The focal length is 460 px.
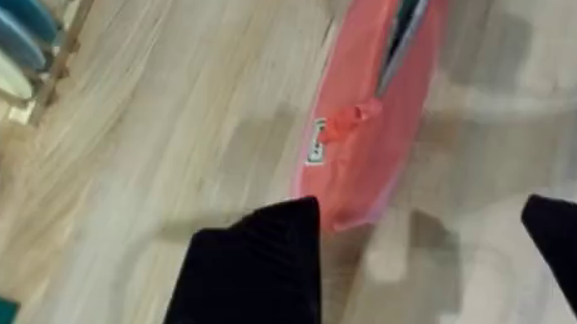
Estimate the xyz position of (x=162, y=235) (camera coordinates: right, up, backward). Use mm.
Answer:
(-101, -60, -376)

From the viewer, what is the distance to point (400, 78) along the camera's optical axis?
0.308 metres

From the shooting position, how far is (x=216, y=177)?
385 millimetres

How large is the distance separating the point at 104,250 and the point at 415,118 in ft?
0.877

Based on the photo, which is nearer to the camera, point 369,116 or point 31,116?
point 369,116

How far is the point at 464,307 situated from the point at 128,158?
0.303 metres

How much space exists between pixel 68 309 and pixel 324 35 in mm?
308

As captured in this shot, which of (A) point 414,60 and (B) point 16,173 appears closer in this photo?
(A) point 414,60

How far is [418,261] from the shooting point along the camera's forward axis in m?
0.370

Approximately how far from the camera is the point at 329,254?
14.62 inches

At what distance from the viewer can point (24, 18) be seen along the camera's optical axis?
0.346 metres

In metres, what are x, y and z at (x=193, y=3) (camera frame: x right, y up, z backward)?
(-0.083, 0.140, -0.416)

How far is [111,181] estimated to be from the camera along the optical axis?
1.264ft

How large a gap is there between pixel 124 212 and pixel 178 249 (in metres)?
0.053

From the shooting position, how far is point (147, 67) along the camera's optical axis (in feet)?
1.328

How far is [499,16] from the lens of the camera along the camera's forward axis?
413 millimetres

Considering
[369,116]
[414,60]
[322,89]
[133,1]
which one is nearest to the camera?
[369,116]

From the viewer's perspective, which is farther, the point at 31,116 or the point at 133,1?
the point at 133,1

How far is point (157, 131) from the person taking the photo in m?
0.393

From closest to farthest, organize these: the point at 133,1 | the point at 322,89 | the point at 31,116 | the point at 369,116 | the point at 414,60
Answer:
1. the point at 369,116
2. the point at 414,60
3. the point at 322,89
4. the point at 31,116
5. the point at 133,1

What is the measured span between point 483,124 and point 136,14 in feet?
1.050

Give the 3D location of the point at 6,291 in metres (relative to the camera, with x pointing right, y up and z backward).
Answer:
(-0.219, -0.101, -0.368)

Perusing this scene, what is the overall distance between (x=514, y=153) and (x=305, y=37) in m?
0.211
